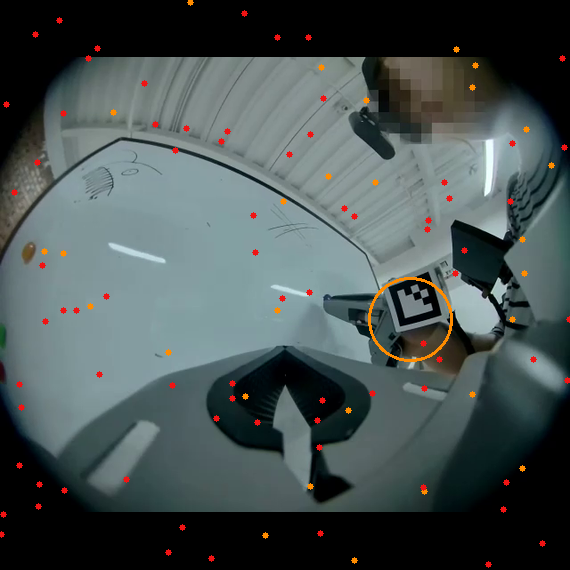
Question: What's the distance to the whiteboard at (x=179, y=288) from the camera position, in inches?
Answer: About 5.7 inches from the camera.

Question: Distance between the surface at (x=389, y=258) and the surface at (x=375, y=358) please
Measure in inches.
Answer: Approximately 159.3 inches.

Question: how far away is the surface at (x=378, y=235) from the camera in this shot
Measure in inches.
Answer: 92.6 inches.

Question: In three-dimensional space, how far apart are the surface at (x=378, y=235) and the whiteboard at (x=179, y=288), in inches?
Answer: About 124.5 inches apart.

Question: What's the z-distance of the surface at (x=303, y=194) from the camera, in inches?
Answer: Roughly 62.6 inches.

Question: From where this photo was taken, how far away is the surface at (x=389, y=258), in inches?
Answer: Roughly 121.4 inches from the viewpoint.

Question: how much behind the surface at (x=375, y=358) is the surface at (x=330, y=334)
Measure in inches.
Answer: by 3.8 inches

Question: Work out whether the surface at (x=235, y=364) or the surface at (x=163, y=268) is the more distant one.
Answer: The surface at (x=163, y=268) is deeper.

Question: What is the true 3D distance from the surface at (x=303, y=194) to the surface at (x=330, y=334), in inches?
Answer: Straight line: 73.0 inches.

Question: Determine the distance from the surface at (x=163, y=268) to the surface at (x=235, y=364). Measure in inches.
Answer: Looks like 6.2 inches.

